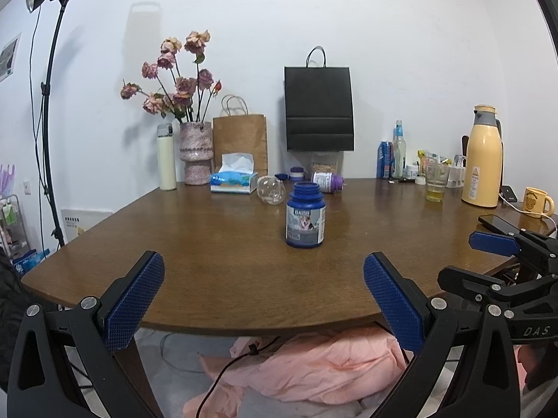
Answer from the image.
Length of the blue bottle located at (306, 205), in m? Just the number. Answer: 0.104
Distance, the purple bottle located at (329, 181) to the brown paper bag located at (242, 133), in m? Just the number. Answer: 0.385
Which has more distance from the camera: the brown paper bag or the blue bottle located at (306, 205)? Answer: brown paper bag
